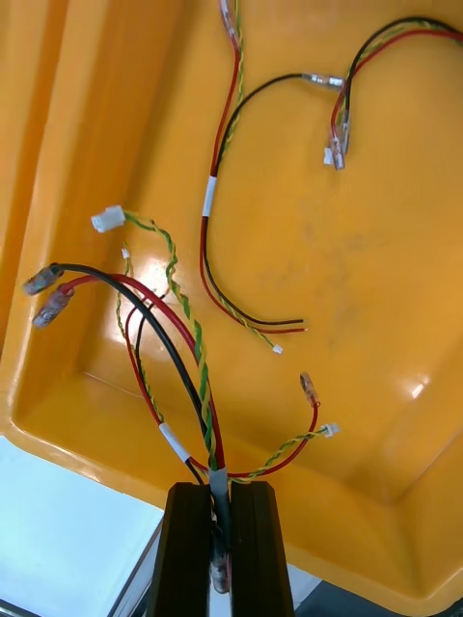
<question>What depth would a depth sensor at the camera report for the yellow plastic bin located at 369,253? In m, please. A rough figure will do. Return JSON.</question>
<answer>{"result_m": 0.22}</answer>
